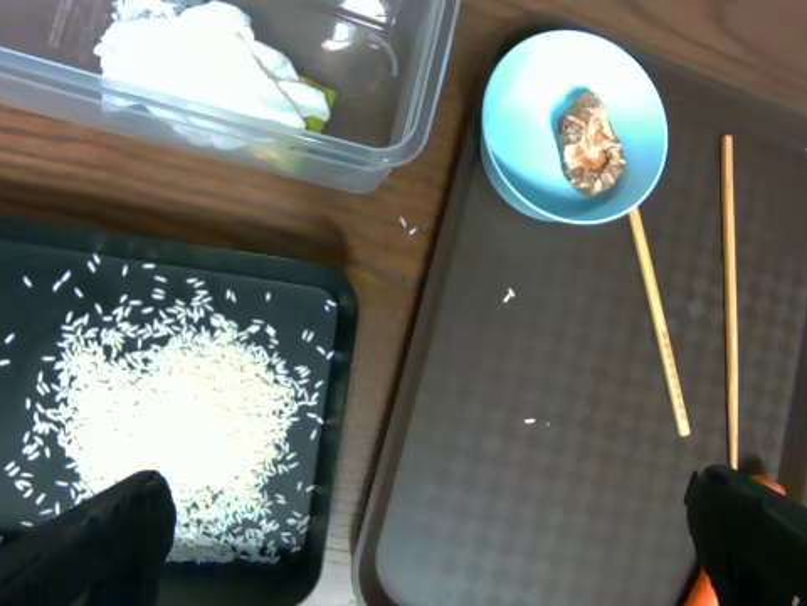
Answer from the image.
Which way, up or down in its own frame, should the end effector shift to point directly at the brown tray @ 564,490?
Down.
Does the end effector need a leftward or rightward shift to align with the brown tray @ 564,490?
Right.
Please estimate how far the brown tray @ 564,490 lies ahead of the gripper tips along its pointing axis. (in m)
0.196 metres.
